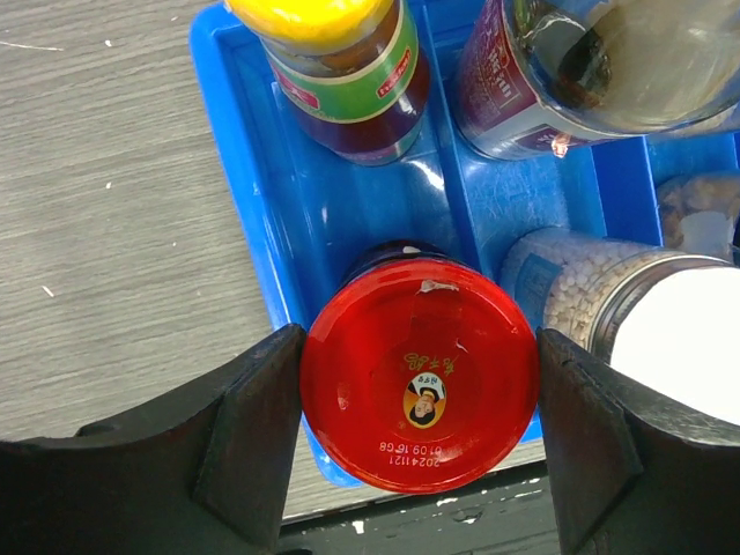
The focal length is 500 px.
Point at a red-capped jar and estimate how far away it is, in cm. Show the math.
Location: (421, 357)
Edges: (351, 473), (487, 280)
Apparent size = sqrt((487 - 351)**2 + (473 - 280)**2) = 236 px
Physical size ~ 6.4 cm
Distance = focal length * physical size / apparent size = 500 * 6.4 / 236 = 13.6 cm
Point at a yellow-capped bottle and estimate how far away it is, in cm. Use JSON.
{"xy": [346, 58], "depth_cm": 10.2}
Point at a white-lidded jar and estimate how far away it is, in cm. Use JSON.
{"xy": [683, 320], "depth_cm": 13.7}
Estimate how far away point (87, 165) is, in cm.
26.6
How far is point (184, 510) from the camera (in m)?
0.07
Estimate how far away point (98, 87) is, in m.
0.26
